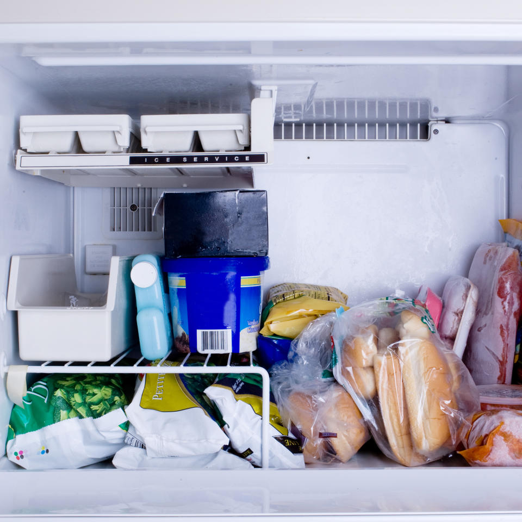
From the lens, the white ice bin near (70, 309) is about 0.894 m away.
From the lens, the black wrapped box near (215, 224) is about 0.960 m away.
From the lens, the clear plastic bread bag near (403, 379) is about 0.873 m away.
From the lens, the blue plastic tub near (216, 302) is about 0.931 m away.
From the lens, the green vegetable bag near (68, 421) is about 0.887 m away.
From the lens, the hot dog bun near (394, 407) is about 0.870 m away.
